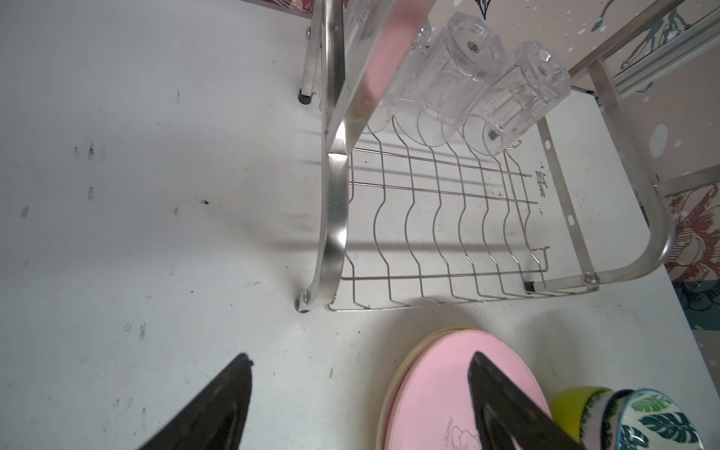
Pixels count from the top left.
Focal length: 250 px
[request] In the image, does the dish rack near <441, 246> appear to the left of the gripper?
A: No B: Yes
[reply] A
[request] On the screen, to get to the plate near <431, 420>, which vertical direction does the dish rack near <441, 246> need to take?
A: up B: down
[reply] B
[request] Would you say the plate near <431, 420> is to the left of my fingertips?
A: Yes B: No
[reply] B
